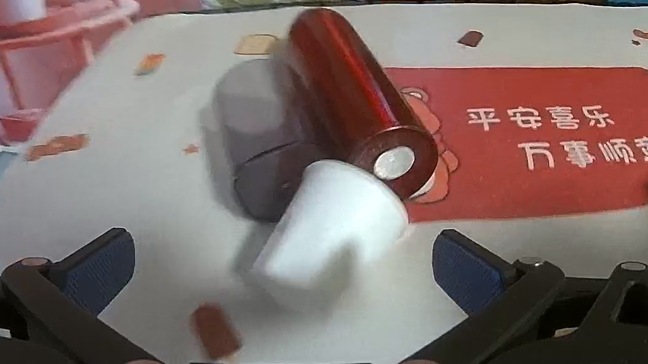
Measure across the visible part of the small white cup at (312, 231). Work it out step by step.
Real span ≈ 5.1 cm
Edges: (283, 215), (368, 263)
Span in the image = √((368 − 283)² + (263 − 215)²) = 98 px
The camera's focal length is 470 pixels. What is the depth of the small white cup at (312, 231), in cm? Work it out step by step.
Distance = focal length × real span ÷ span in the image = 470 × 5.1 ÷ 98 = 24.5 cm
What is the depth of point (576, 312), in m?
0.079
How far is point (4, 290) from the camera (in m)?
0.080
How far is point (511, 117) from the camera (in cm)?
34.2
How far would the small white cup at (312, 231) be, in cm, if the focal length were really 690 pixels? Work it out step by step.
Distance = focal length × real span ÷ span in the image = 690 × 5.1 ÷ 98 = 35.9 cm
